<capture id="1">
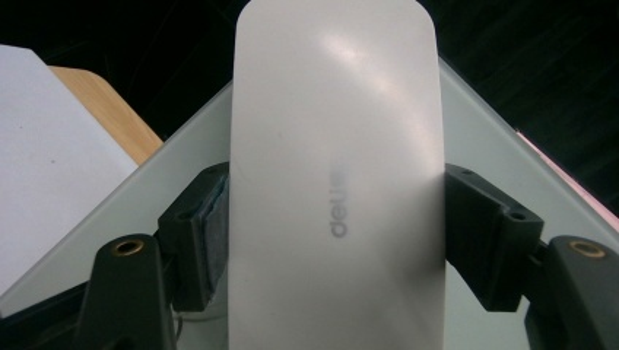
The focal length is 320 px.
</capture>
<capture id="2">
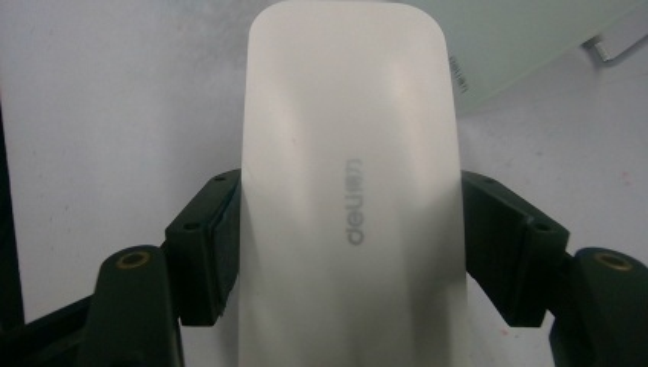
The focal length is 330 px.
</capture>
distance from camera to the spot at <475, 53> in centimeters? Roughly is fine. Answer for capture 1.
160 cm or so.
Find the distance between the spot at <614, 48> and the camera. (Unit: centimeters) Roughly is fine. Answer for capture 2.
Close to 24 cm.
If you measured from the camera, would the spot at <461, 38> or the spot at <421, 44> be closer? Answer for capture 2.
The spot at <421, 44>.
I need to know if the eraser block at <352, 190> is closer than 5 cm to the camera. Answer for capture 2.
No.
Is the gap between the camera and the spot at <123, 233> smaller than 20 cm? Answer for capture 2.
Yes.
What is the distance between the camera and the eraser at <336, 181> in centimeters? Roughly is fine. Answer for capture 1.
Looks like 9 cm.
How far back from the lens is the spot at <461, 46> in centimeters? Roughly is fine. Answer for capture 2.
Approximately 19 cm.
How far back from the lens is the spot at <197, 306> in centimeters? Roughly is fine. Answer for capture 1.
That's 7 cm.
